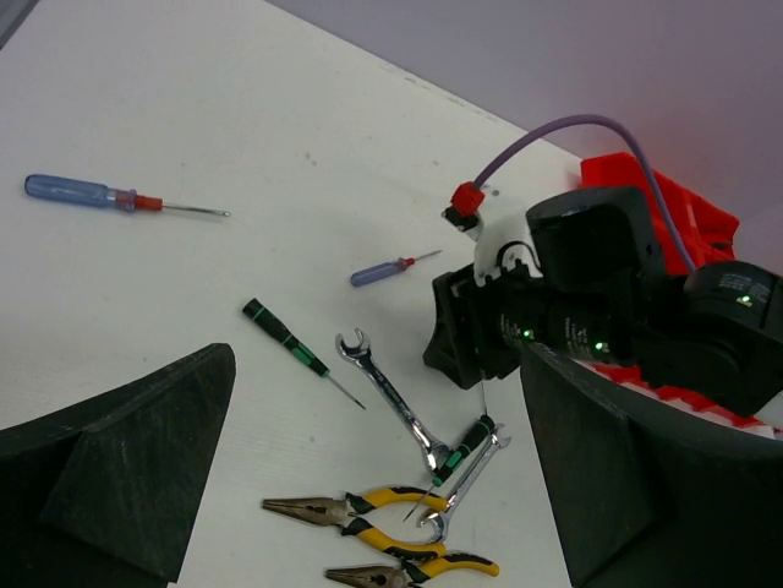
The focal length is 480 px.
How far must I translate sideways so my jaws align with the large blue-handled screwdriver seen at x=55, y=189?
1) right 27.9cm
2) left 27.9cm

2) left 27.9cm

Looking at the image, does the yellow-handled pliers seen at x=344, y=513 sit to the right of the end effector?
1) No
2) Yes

1) No

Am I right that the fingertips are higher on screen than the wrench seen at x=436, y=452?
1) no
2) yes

2) yes

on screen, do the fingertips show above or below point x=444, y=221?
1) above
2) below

2) below

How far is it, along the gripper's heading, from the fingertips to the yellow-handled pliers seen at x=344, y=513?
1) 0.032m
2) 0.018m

1) 0.032m

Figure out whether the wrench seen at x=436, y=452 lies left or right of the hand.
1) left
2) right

2) right

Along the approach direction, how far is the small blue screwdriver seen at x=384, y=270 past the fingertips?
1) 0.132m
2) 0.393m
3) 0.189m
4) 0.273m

4) 0.273m

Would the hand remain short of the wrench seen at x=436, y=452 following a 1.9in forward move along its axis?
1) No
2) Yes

2) Yes

